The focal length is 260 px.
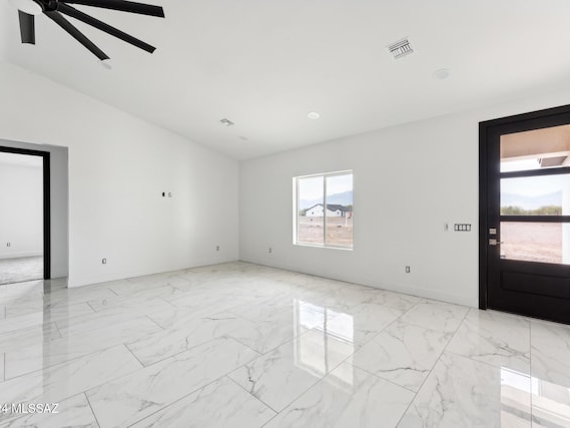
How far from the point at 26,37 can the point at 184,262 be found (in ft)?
15.8

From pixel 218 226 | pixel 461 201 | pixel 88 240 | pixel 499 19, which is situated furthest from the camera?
pixel 218 226

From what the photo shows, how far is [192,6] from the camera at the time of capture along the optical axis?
2.64 m

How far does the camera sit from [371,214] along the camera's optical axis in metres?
4.64

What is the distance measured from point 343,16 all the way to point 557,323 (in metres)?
4.28

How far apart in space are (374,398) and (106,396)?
1934 mm

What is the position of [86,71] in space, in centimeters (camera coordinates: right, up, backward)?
(-310, 223, -411)

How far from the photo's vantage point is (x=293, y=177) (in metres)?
6.03

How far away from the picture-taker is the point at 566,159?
3.04 meters

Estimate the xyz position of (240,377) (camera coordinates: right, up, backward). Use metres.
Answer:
(-0.36, -1.33, -2.10)

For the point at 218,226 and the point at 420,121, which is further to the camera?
the point at 218,226

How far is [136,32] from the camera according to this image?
3120 mm

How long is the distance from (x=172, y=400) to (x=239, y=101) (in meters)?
4.00

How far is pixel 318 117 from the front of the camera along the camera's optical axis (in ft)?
14.6

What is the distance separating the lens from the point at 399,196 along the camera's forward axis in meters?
4.29

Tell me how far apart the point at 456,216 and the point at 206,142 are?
5506 mm

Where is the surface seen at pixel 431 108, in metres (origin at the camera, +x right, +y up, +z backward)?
(2.15, 1.54, -3.72)

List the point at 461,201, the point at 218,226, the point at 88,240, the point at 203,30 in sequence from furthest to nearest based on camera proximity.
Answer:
the point at 218,226 > the point at 88,240 > the point at 461,201 > the point at 203,30

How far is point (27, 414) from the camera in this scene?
1.73 m

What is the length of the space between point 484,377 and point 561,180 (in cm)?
264

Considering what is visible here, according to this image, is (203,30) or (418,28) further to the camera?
(203,30)

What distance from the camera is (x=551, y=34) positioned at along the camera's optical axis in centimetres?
230
